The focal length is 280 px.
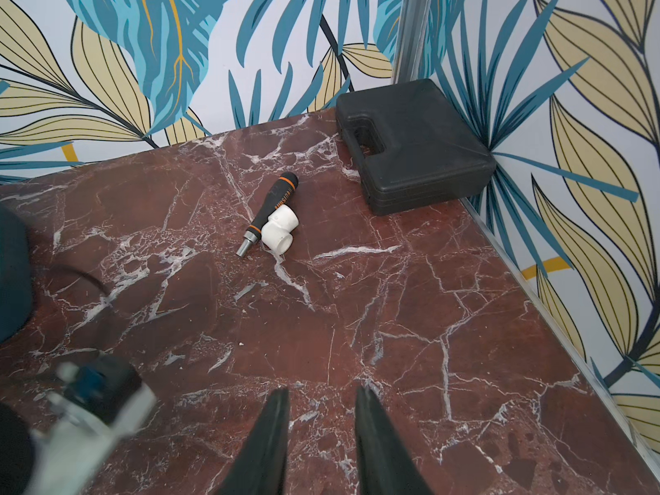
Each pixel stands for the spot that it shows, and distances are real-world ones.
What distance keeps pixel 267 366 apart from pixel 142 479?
15.7 centimetres

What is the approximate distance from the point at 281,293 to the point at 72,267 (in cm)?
32.8

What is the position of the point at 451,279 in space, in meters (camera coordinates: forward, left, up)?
(0.390, -0.167, -0.041)

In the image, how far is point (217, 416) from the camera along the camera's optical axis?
31.1cm

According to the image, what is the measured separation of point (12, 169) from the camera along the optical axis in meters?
0.506

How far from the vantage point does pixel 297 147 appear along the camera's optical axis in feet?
1.745

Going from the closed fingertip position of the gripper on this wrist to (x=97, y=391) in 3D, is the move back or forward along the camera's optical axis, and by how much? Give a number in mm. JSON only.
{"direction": "forward", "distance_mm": 79}

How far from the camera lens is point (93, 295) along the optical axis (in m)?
0.386

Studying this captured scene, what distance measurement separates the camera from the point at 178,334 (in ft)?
1.172

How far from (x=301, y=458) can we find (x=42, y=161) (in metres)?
0.674

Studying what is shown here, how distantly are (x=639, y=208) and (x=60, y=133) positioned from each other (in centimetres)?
83.5

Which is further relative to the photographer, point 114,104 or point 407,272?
point 114,104

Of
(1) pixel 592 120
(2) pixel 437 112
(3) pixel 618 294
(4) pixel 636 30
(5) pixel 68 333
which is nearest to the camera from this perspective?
(4) pixel 636 30

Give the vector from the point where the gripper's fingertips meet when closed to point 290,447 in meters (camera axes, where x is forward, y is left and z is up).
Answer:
(0.201, 0.040, -0.149)

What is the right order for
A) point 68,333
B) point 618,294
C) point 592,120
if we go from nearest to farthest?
1. point 592,120
2. point 618,294
3. point 68,333

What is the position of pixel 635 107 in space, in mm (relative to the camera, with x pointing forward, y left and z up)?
(259, -274, 118)

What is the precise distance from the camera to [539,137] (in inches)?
14.00

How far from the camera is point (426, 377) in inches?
12.99

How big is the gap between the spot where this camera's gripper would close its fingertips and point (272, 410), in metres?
0.020

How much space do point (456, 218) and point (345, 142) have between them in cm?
24.1

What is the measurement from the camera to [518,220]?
424 mm

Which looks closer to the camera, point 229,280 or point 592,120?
point 592,120

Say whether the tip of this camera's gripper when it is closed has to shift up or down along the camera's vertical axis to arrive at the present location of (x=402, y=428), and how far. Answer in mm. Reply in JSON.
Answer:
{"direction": "down", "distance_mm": 132}

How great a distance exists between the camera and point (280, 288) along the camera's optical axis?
15.25 inches

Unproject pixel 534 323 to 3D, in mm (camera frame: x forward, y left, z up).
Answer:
(359, -255, -88)

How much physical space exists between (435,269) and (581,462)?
22.7 centimetres

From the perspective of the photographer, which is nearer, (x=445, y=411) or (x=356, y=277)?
(x=445, y=411)
